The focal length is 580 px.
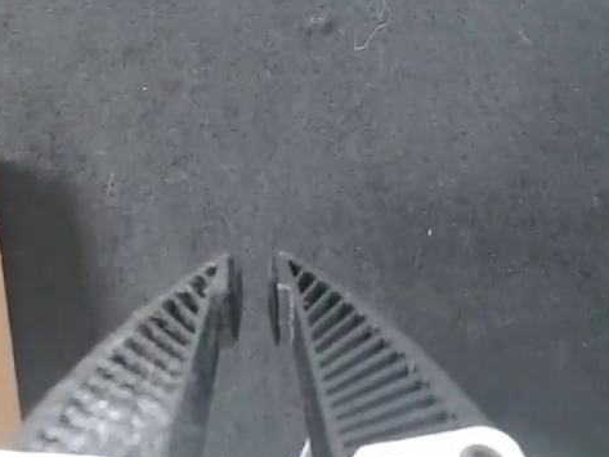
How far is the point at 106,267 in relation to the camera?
189 millimetres

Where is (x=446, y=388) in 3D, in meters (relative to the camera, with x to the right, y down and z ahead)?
(0.023, 0.026, 0.098)

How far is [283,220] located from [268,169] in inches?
0.72

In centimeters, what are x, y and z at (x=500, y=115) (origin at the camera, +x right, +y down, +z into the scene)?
(6.2, -3.6, 18.5)

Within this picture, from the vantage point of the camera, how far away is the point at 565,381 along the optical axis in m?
0.167

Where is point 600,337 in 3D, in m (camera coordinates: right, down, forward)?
(0.083, 0.031, 0.168)

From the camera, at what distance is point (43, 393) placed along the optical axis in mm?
182

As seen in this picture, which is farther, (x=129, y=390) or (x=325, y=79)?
(x=325, y=79)

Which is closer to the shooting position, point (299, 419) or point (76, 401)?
point (76, 401)

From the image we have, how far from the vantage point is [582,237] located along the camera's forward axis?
0.174 m

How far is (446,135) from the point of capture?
185 mm

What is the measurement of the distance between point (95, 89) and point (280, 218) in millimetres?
83

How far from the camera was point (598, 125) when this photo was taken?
180 millimetres

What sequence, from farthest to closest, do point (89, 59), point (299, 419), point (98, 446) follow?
point (89, 59)
point (299, 419)
point (98, 446)

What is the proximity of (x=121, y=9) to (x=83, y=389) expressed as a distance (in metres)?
0.163

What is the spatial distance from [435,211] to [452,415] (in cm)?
9.6

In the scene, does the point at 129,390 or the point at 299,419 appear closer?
the point at 129,390

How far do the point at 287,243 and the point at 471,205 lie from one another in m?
0.058

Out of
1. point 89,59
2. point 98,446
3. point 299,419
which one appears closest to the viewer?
point 98,446

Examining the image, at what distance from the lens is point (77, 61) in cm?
20.8

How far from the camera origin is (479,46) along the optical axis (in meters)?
0.190

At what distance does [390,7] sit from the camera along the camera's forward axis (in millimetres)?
198

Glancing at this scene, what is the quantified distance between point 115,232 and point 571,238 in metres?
0.142
